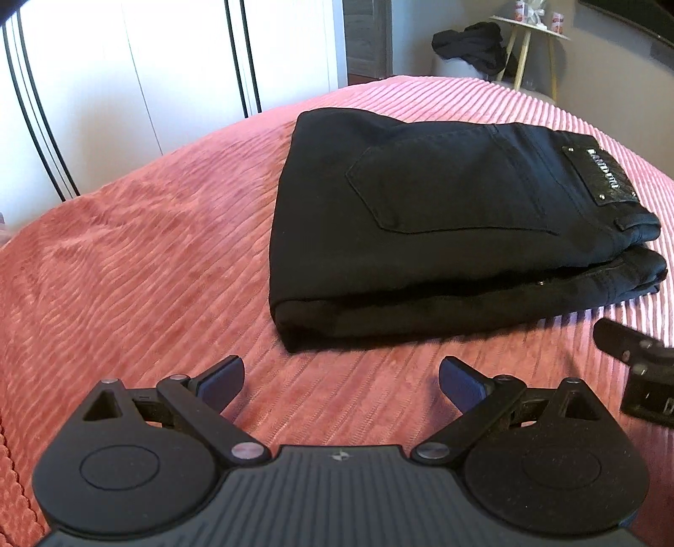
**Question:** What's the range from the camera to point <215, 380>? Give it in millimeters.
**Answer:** It's 112 millimeters away.

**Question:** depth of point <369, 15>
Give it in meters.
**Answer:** About 1.959 meters.

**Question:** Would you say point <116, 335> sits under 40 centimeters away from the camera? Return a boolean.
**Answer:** true

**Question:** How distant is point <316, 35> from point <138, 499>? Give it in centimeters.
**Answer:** It comes to 156.9 centimeters.

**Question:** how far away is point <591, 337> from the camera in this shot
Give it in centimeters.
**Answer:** About 16.7 centimeters from the camera.

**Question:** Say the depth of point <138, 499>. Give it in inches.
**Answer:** The depth is 1.5 inches.

